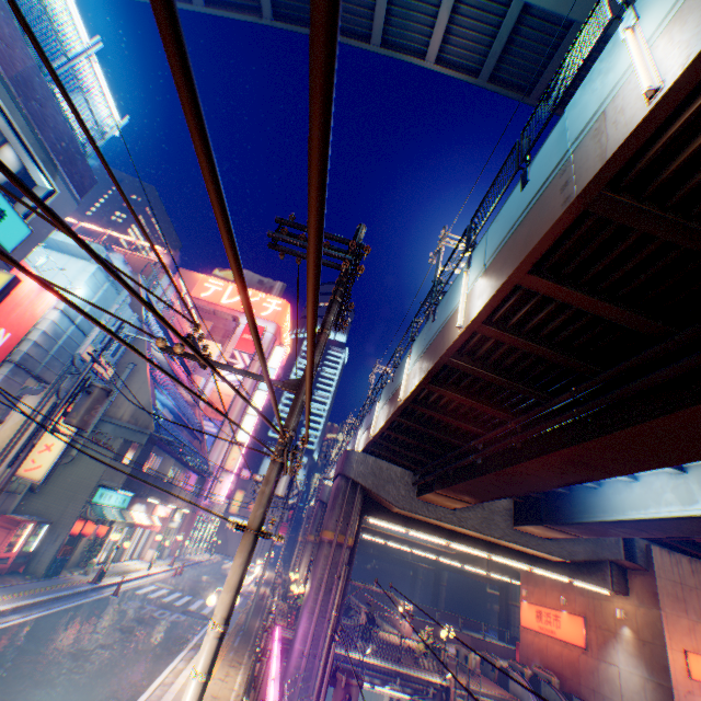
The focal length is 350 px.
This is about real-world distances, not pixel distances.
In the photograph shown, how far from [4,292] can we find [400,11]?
18.6m

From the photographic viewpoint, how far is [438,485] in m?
16.1

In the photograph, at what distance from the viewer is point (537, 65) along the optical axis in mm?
15844

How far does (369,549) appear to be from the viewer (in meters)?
73.6

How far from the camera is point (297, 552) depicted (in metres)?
48.2

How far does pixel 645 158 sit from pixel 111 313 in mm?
7358

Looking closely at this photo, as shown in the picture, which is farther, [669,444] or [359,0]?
[359,0]

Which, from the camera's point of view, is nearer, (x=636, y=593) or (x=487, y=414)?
(x=487, y=414)

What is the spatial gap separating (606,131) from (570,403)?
21.3 ft

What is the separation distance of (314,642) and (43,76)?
22.4 meters

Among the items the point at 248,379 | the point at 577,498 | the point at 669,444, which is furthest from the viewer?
the point at 248,379

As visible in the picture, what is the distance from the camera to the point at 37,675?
8.71m

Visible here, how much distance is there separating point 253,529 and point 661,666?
24.2 metres

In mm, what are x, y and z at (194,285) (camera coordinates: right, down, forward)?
(-21973, -9175, 49344)

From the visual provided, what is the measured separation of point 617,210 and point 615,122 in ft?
3.76

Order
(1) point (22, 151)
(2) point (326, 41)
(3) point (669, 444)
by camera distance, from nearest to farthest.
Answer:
(2) point (326, 41), (3) point (669, 444), (1) point (22, 151)

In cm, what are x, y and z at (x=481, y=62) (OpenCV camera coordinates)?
(609, -1338, 1631)

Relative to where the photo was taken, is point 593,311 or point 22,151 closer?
point 593,311

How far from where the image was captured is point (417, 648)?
19.4 m

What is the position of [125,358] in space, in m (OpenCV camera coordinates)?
(-13.55, 0.49, 21.09)

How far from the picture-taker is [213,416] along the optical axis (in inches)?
1591

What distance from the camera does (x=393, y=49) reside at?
16656 mm

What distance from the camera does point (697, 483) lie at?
10625 millimetres
